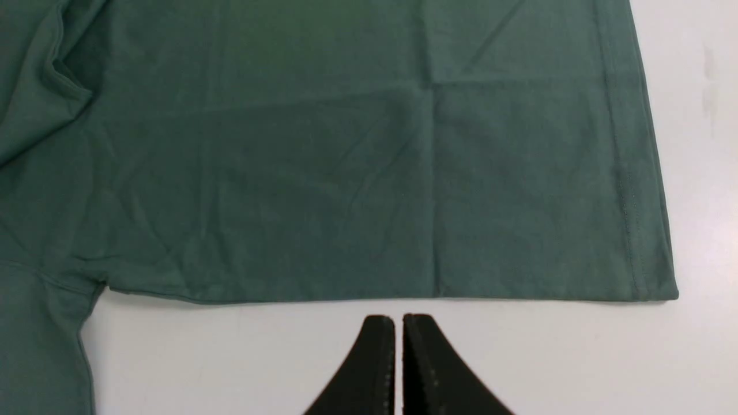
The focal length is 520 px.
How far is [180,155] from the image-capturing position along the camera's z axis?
41.6 cm

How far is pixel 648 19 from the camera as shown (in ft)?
1.254

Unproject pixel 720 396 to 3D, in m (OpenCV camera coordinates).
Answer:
(0.204, 0.108, 0.314)

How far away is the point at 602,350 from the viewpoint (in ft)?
1.087

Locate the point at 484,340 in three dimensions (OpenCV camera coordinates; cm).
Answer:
(6.8, 8.1, 34.4)

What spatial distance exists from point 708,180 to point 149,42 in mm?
444

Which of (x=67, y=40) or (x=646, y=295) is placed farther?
(x=67, y=40)

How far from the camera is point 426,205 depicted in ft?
1.219

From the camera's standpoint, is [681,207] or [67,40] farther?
[67,40]

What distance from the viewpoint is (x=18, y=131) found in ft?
1.440

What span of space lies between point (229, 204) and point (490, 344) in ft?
0.708

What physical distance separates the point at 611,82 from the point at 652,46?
0.131 feet

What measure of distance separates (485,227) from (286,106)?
0.593 feet

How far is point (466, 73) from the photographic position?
0.393m

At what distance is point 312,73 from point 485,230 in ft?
0.605

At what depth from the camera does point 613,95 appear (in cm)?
37.1

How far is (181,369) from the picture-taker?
1.219 feet

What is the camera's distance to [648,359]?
0.325 metres

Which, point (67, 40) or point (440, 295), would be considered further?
point (67, 40)

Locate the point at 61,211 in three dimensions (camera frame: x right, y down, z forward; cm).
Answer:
(-25.3, -0.4, 41.7)

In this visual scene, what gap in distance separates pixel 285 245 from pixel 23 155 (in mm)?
247
